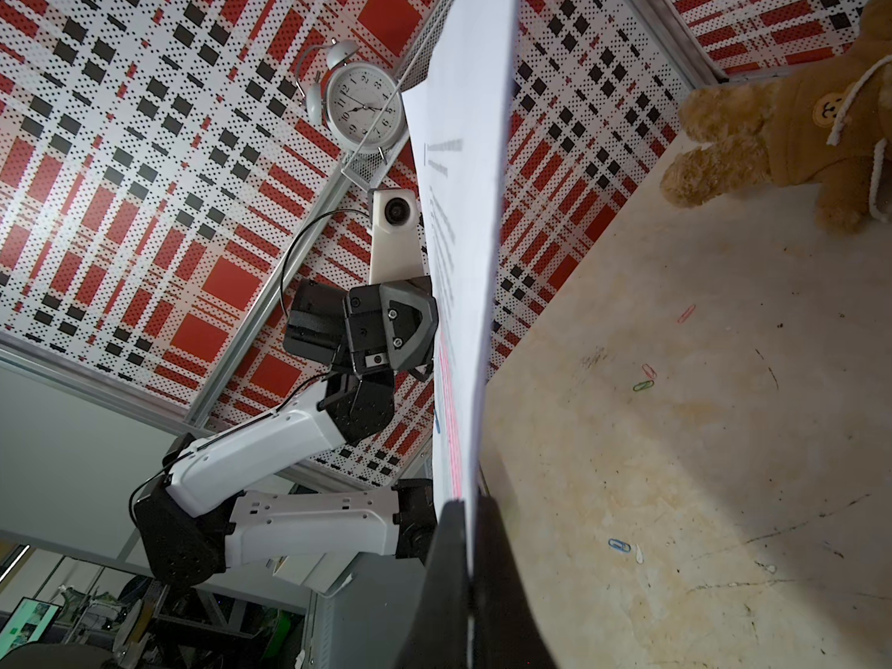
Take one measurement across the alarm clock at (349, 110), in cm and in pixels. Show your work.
Real size ≈ 10.9 cm
Opposite edges: (331, 133), (383, 68)
Size in pixels = √((383 − 331)² + (133 − 68)²) = 83 px
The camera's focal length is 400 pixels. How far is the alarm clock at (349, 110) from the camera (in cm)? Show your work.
Depth = focal length × real size / size in pixels = 400 × 10.9 / 83 = 52.5 cm
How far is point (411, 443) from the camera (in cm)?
87.4
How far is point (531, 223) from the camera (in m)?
0.76
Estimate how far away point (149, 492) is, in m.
0.40
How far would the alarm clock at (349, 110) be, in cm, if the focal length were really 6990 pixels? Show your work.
Depth = focal length × real size / size in pixels = 6990 × 10.9 / 83 = 918.0 cm
